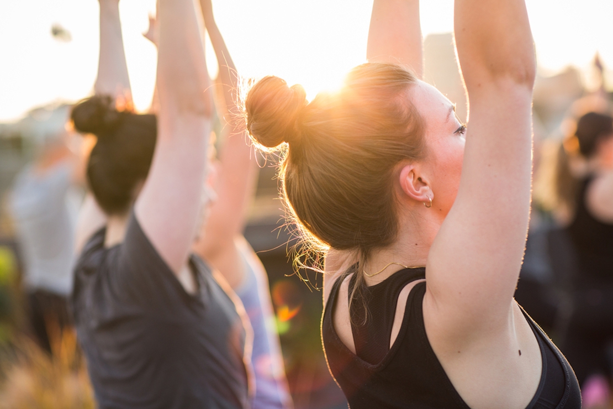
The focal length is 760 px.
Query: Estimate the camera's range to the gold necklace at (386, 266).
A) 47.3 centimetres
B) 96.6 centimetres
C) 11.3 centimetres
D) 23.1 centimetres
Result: B
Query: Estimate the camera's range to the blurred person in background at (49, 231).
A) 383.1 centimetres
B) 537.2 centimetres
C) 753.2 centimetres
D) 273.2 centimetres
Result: D
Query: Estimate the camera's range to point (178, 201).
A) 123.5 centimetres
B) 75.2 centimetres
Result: A
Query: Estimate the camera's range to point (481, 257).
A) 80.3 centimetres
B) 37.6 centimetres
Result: A
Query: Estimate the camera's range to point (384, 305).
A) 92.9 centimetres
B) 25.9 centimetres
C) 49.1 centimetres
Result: A
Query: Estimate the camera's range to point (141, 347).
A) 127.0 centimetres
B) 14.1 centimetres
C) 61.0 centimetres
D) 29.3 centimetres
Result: A
